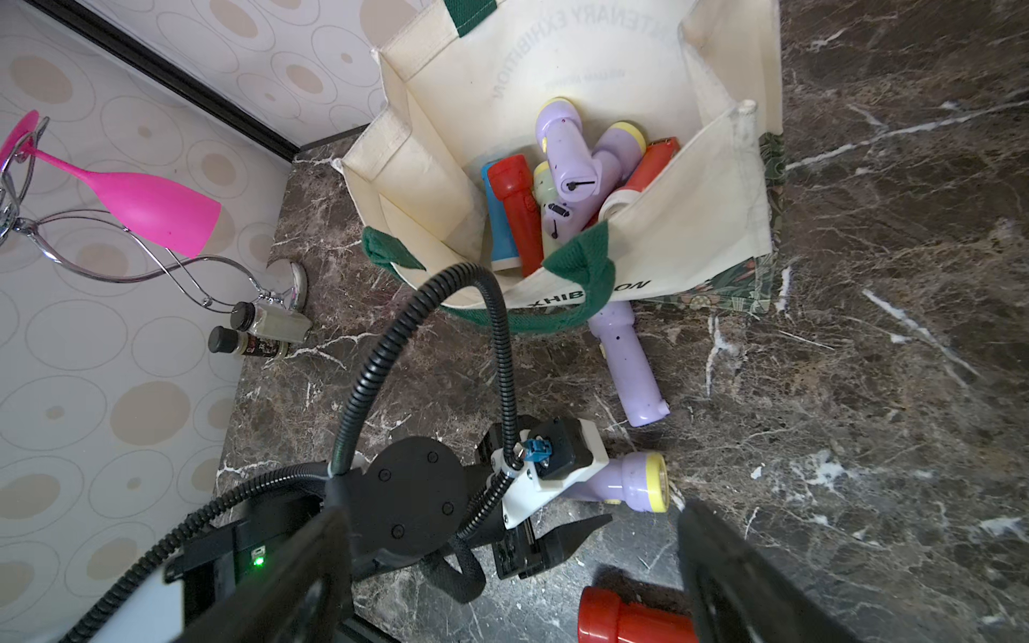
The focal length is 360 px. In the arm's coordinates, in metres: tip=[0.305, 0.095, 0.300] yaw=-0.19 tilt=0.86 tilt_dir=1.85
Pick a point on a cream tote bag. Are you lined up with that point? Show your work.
Cream tote bag: pixel (724, 184)
Going straight down, the gripper lands at: (649, 460)
Offset right in the picture ≈ 0.068 m
Offset up in the picture ≈ 0.132 m
Picture right, in the arm's axes = (cos(yaw), sin(yaw)) = (cos(-0.19), sin(-0.19)) = (0.982, -0.189)
Picture up, in the arm's axes = (-sin(yaw), cos(yaw)) = (0.189, 0.982)
Move = offset right × picture right + offset up × picture up = 0.068 × (0.982, -0.189) + 0.132 × (0.189, 0.982) = (0.092, 0.117) m
Target = tip + move = (0.305, 0.095) + (0.092, 0.117) = (0.397, 0.212) m
Length of the move = √(0.092² + 0.117²) = 0.149 m
Lined up (within 0.02 m)? 0.149 ≥ 0.02, so no
